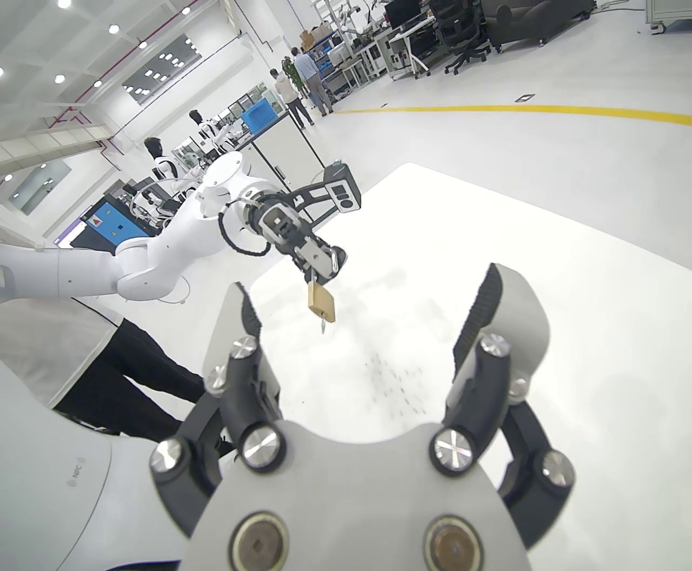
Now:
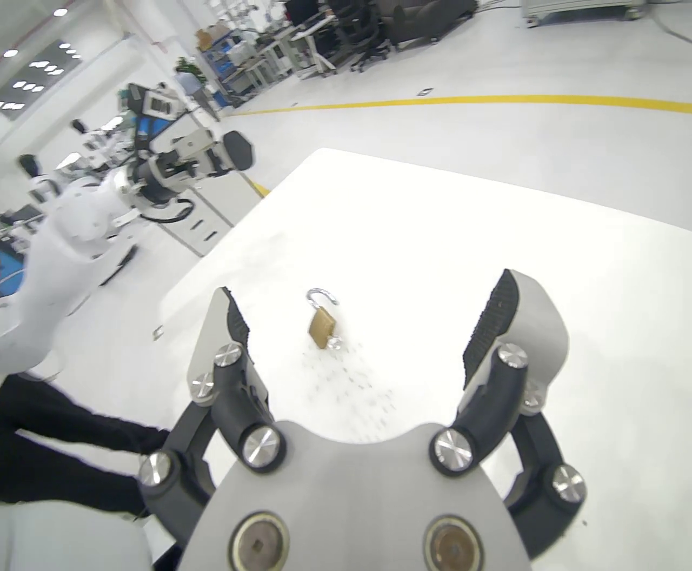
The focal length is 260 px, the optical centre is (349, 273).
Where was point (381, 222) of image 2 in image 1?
[455, 251]
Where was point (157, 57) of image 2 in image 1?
[265, 55]
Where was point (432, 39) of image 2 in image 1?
[539, 41]
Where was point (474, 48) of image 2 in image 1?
[589, 54]
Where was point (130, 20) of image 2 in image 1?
[244, 20]
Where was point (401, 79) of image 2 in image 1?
[500, 84]
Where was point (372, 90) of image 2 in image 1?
[466, 93]
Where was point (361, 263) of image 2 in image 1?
[428, 289]
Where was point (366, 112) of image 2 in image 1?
[457, 117]
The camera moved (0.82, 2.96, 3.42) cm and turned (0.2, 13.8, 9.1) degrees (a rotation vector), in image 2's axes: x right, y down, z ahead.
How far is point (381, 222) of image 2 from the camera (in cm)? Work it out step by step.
In image 1: (455, 251)
Lens distortion: small
Corrected for the turn = (455, 251) rotated by (-0.2, -13.8, -9.1) degrees = (383, 243)
Disparity in y = 243 - 222 = 21 px
Pixels from centre = 243 - 273 = -30 px
Depth = (focal length * move down - pixels from centre * move ahead) / disparity = (260 * 2.96 - (-30) * 3.42) / 21 = (769.6 - (-102.6)) / 21 = 872.2 / 21 = 41.5 cm
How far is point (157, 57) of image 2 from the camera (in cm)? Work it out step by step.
In image 1: (265, 55)
Lens distortion: too large to triangulate
Depth by eye ~ 483.8 cm
